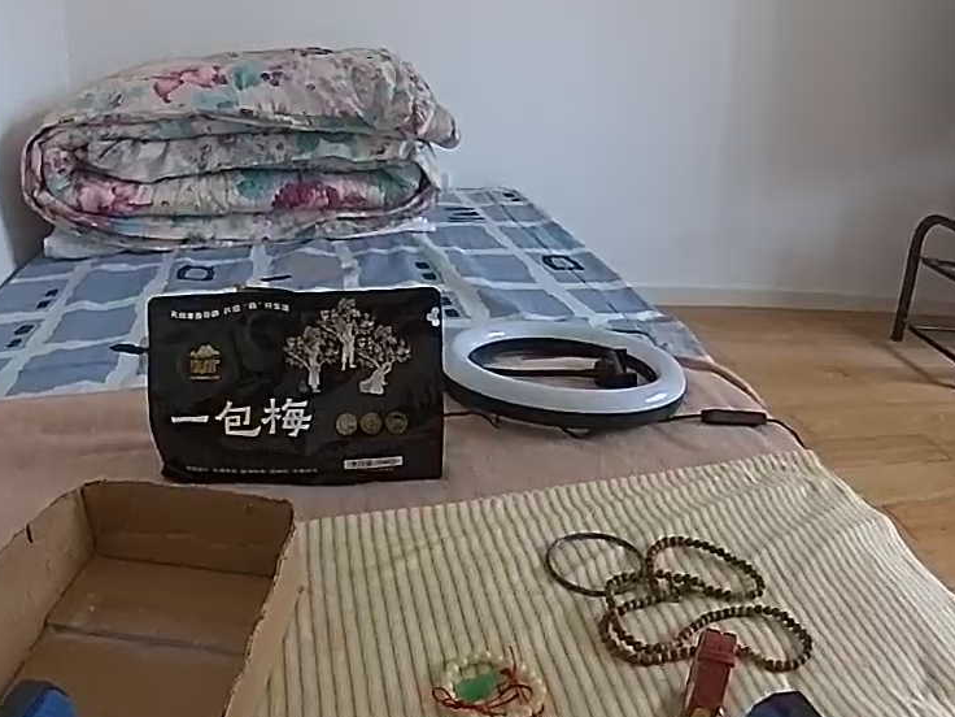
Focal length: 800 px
i want the cardboard box at x=149, y=604 where the black snack bag at x=286, y=387 is. how far left/right, up/down and forward/back in camera terms? Measure in cm.

7.3 centimeters to the right / 15.2 centimeters up / 12.9 centimeters forward

Check this for me: is the black snack bag at x=286, y=387 narrower than 10 centimeters?

no

